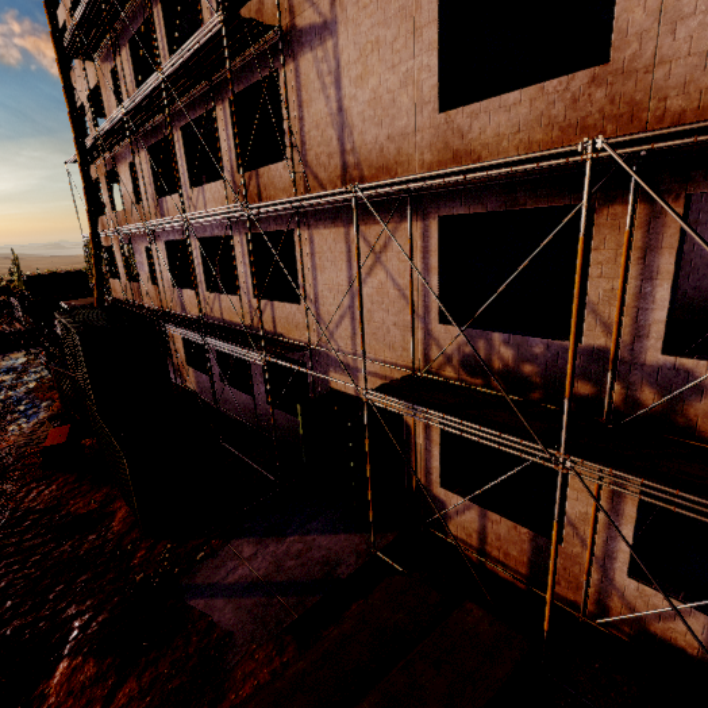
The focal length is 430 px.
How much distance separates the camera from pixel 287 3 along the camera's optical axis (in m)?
10.6

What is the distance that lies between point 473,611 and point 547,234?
10146 mm

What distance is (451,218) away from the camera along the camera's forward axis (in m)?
9.67

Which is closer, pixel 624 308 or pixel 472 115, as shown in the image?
pixel 624 308

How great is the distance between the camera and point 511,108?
7253mm

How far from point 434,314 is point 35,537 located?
12.6m

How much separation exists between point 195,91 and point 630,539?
17.0 metres

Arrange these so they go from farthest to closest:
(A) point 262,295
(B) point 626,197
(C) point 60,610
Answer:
(A) point 262,295, (C) point 60,610, (B) point 626,197

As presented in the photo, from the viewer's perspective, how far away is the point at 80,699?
7.39m

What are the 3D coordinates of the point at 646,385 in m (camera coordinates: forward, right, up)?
(6.66, 4.43, -0.49)

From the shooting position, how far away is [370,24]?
8937mm

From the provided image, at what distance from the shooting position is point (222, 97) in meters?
13.7

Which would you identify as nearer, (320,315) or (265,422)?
(320,315)

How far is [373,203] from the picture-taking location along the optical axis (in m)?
9.96

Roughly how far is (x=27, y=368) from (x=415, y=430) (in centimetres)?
3107

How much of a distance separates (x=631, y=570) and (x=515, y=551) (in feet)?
7.02

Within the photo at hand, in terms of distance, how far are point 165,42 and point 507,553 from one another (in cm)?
1958

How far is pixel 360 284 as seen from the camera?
27.3ft

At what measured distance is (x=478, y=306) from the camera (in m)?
11.0

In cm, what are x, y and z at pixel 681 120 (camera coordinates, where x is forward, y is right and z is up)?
(572, 419, 297)

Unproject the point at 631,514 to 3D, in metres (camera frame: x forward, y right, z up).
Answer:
(7.23, 4.60, -2.66)

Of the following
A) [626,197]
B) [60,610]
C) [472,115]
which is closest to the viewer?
[626,197]

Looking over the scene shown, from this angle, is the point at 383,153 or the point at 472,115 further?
the point at 383,153
